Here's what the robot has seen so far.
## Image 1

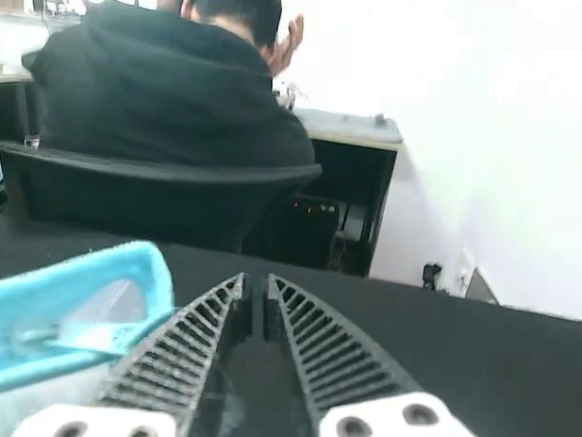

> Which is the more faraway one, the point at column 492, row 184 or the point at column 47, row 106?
point at column 492, row 184
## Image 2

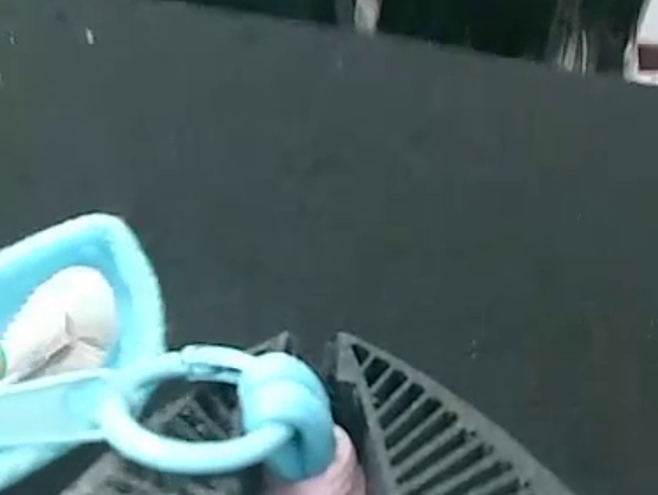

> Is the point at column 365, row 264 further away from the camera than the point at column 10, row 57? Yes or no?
No
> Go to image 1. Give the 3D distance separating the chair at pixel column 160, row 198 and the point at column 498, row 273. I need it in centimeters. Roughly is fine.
72
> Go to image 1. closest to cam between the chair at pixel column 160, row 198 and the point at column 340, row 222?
chair at pixel column 160, row 198
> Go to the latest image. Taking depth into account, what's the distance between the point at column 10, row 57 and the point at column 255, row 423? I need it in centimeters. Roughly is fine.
35
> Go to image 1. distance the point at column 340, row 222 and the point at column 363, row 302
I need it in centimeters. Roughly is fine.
92
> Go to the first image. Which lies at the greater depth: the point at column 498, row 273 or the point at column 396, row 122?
point at column 396, row 122
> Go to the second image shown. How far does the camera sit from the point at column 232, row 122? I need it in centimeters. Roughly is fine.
37
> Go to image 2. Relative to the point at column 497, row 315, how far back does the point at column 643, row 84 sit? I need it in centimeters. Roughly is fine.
9
